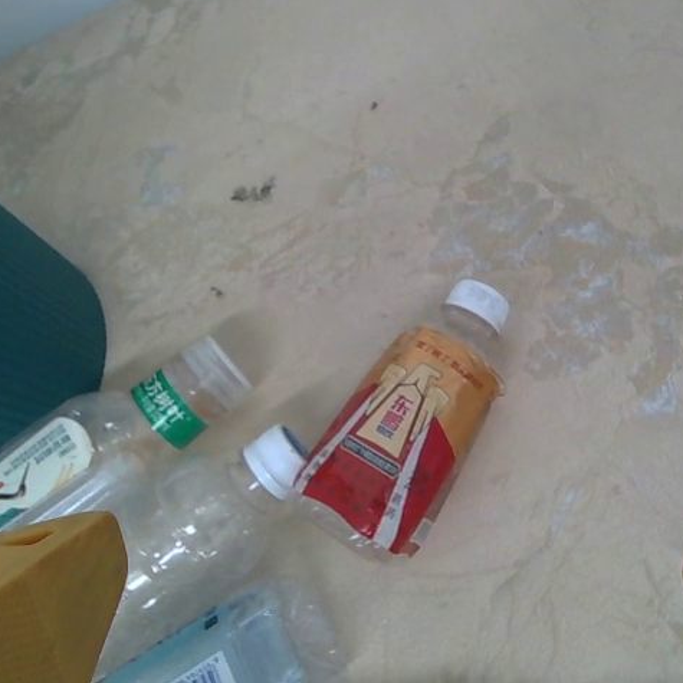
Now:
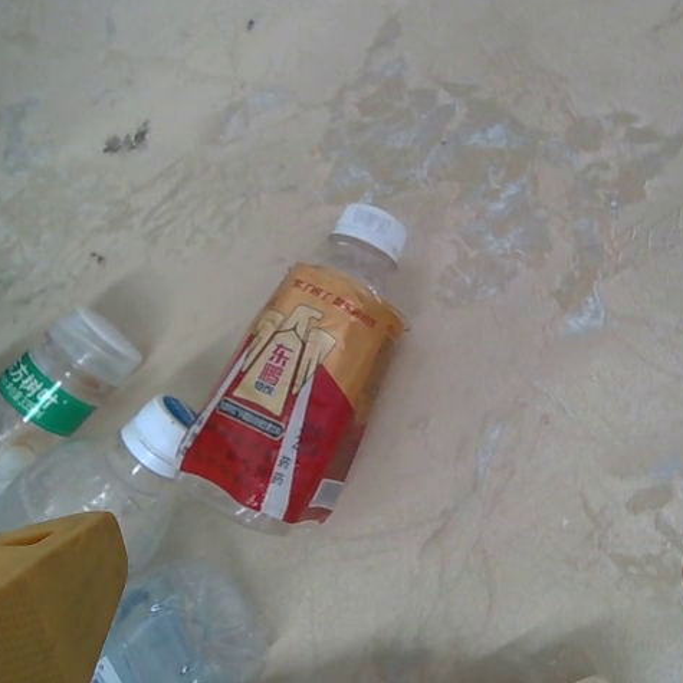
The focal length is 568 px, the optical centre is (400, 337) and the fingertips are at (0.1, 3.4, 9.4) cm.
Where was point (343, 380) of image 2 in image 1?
[451, 433]
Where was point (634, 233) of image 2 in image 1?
out of view
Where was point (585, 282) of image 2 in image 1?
[661, 372]
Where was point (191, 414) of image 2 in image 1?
[303, 445]
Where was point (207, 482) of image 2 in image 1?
[326, 508]
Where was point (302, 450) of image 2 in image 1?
[412, 490]
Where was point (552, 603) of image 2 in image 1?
[612, 659]
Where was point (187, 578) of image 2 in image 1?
[287, 591]
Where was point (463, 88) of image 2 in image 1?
[562, 186]
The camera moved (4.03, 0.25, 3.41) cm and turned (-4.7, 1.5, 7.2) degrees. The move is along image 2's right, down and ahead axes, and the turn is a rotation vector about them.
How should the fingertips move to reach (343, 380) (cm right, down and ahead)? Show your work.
Match in image 1: (451, 433)
Lens distortion: small
With the camera's turn undone = (451, 433) rotated by (4.7, -1.5, -7.2) degrees = (444, 379)
Disparity in x = 444 - 343 = 101 px
Pixels from centre = 444 - 400 = 44 px
Depth = (focal length * move right - pixels from centre * move ahead) / disparity = (568 * 4.03 - 44 * 3.41) / 101 = (2289.04 - 150.04) / 101 = 2139 / 101 = 21.2 cm
Right of the camera = (x - centre x) * depth / focal length = (343 - 400) * 21.2 / 568 = -2.1 cm
Down from the camera = (y - centre y) * depth / focal length = (380 - 337) * 21.2 / 568 = 1.6 cm
From the fingertips = (right, down, depth) - fingertips = (-2.1, 1.6, 21.2) - (0.1, 3.4, 9.4) = (-2.2, -1.8, 11.8) cm
Is that point where the fingertips would close? no
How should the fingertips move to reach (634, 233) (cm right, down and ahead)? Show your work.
Match in image 1: out of view, so can't triangulate
Depth by eye: about 25.0 cm
Right of the camera = (x - centre x) * depth / focal length = (634 - 400) * 25.0 / 568 = 10.3 cm
Down from the camera = (y - centre y) * depth / focal length = (233 - 337) * 25.0 / 568 = -4.6 cm
From the fingertips = (right, down, depth) - fingertips = (10.3, -4.6, 25.0) - (0.1, 3.4, 9.4) = (10.2, -8.0, 15.6) cm
Is that point where the fingertips would close? no
